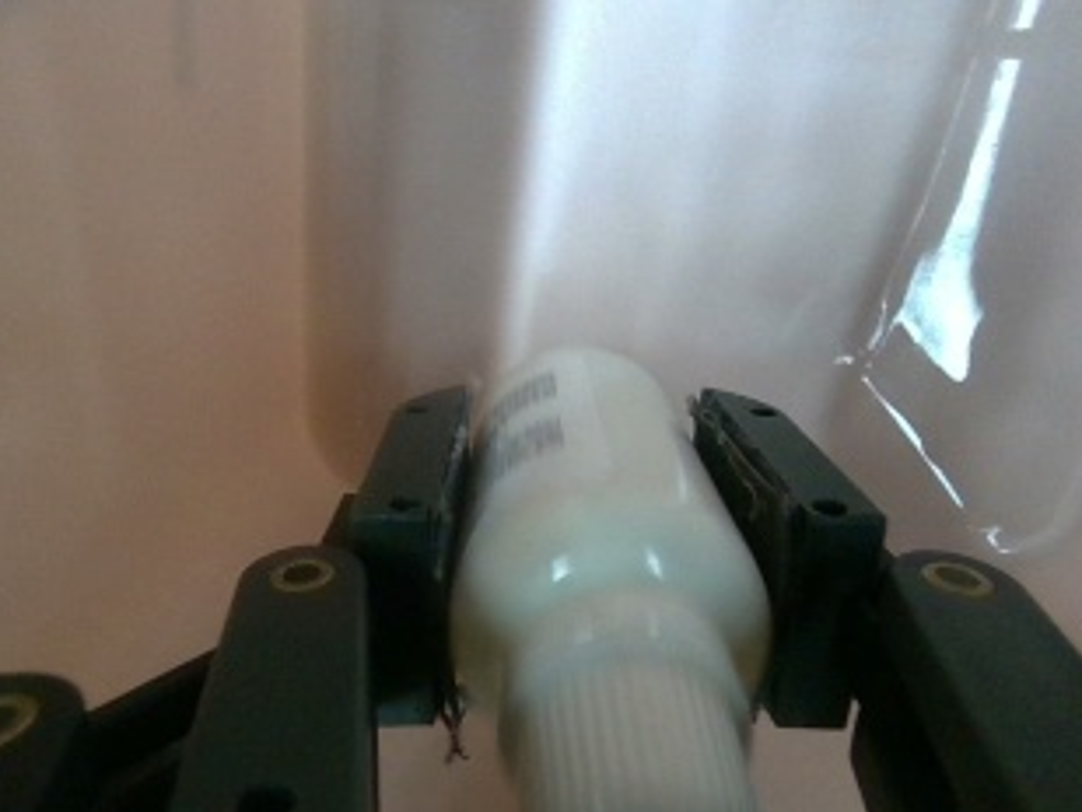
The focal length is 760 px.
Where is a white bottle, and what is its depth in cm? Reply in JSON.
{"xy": [607, 603], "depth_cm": 6.6}
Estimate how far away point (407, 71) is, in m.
0.117
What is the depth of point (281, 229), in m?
0.127
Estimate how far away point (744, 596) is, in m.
0.071
